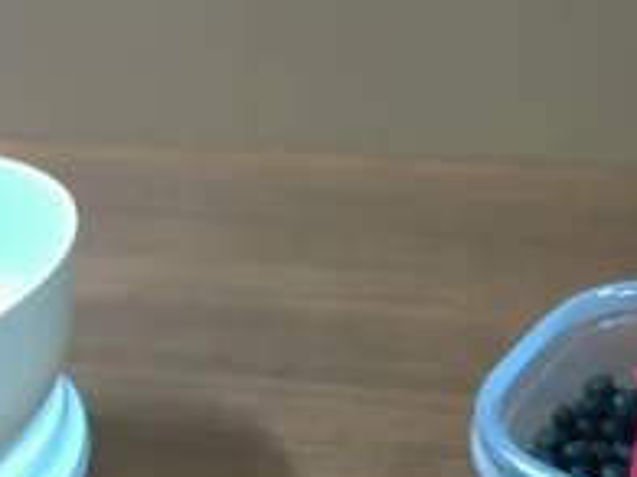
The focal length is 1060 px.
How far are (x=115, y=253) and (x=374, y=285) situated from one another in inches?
5.46

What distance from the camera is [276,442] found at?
0.415 metres

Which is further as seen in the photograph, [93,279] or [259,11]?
[259,11]

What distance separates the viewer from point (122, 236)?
1.892 ft

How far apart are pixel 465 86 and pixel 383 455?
0.280 meters

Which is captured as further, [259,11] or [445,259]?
[259,11]

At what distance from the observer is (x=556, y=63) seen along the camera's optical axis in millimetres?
594

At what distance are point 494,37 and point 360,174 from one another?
11.2 centimetres

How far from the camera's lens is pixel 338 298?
50.4 centimetres

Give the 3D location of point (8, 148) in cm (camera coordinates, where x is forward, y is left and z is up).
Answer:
(70.0, 19.0, 5.7)

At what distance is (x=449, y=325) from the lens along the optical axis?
47.6 cm

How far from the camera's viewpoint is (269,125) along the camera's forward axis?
0.661 meters

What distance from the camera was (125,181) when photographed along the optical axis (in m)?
0.641

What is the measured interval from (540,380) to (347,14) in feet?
1.102

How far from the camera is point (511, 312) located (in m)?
0.483

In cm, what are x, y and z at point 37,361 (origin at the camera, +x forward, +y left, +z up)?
(34.1, 8.3, -3.7)

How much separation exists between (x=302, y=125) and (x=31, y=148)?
17.4 centimetres

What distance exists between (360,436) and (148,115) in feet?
1.080

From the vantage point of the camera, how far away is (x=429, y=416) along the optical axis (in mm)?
420

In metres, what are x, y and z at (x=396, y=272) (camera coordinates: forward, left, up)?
(0.522, -0.040, -0.017)
